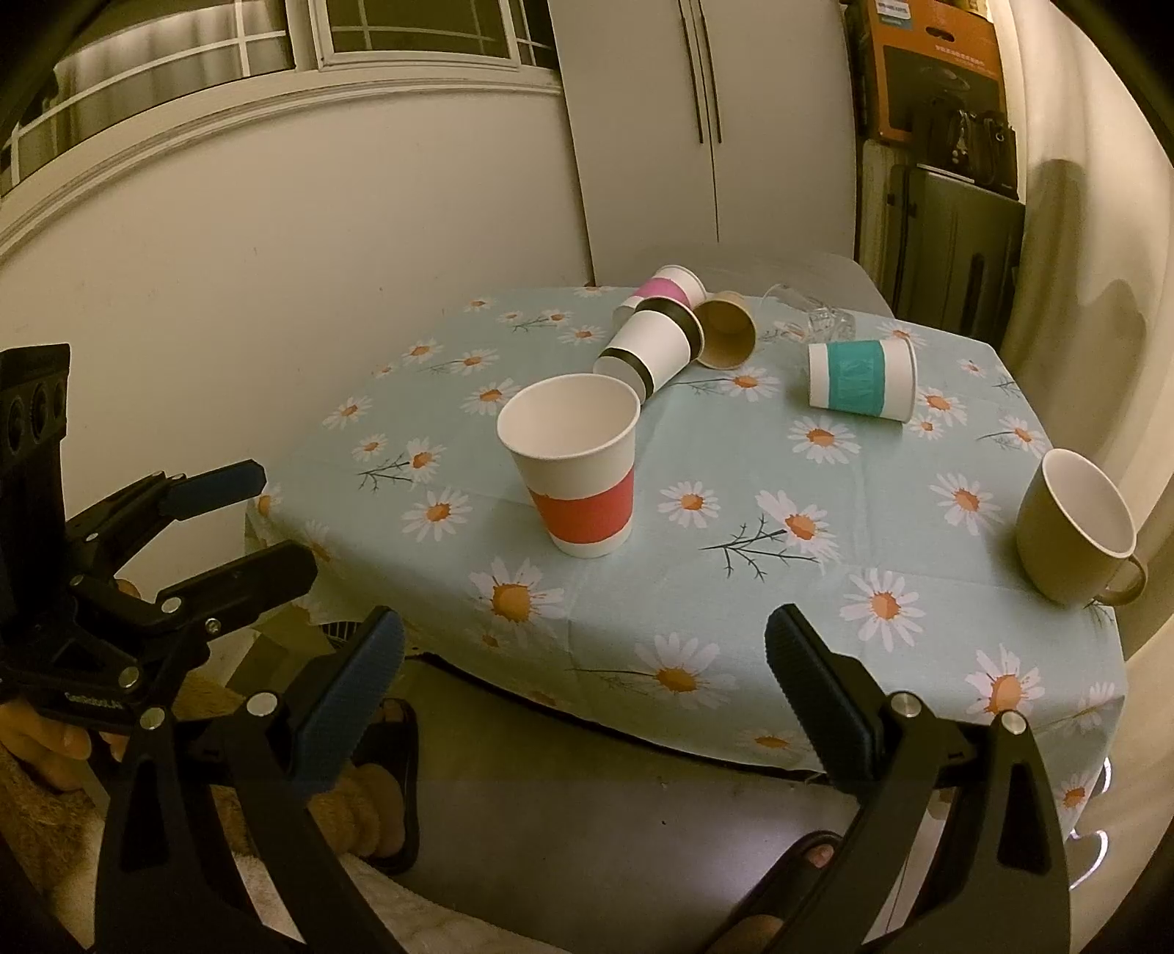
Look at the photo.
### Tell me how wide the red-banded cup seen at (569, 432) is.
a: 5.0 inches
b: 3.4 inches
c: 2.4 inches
c

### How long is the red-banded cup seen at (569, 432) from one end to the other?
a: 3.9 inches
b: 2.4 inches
a

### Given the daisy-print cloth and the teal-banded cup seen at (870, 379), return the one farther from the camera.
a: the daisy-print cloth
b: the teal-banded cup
b

